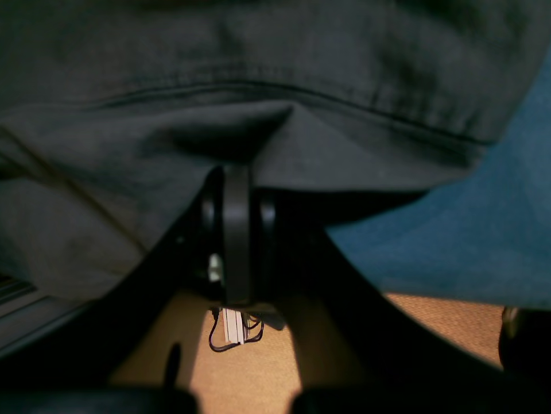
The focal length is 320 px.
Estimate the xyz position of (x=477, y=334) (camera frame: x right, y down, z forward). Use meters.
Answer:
(0.487, 0.310, 0.807)

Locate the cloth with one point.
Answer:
(538, 202)

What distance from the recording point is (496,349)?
79.9 cm

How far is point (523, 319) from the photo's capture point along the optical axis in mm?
737

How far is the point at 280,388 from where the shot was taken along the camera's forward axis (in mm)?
987

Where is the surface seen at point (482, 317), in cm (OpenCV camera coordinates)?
(49.4, 26.4, 79.9)

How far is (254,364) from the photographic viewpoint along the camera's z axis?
3.265 feet

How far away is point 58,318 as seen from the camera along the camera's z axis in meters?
0.352

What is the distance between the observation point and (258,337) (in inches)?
38.36

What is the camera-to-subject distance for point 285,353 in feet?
3.155

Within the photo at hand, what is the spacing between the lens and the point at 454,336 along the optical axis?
82.3 cm
